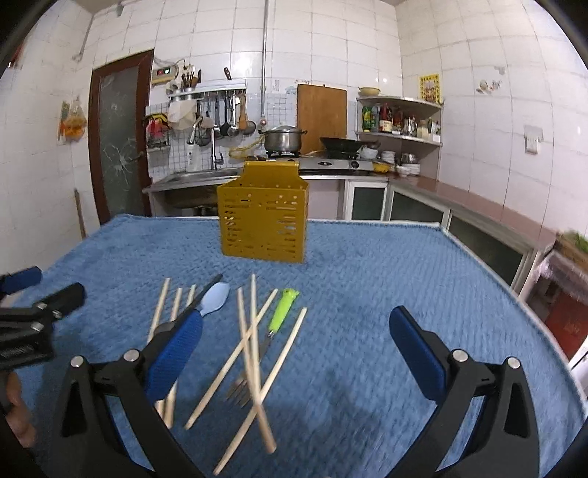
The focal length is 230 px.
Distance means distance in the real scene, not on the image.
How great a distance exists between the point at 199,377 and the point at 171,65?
6.413 feet

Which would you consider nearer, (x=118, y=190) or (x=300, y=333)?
(x=300, y=333)

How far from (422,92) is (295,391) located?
7.320ft

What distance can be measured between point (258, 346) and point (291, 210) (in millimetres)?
211

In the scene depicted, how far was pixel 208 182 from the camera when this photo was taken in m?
1.115

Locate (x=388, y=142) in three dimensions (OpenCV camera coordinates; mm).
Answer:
(863, -913, 1810)

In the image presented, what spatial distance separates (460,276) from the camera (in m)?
0.350

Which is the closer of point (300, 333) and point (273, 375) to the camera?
point (273, 375)

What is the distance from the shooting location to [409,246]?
1.510 feet

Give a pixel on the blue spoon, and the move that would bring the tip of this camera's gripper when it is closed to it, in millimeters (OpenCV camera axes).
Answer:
[217, 295], offset (-108, 39, 165)

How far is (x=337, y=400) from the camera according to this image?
0.169 m

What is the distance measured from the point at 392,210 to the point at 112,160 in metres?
2.237

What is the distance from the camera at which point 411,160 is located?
5.407 ft

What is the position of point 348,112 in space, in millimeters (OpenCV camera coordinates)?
(458, -1100, 1673)

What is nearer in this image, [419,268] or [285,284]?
[285,284]

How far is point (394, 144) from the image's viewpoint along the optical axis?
1.831m

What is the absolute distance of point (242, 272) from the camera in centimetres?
36.1

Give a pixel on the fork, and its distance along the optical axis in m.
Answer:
[282,311], 0.272 m

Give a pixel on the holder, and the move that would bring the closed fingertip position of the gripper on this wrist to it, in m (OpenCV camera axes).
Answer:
(262, 224), offset (-0.054, -0.064, 0.244)

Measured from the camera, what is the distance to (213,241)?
0.458 meters
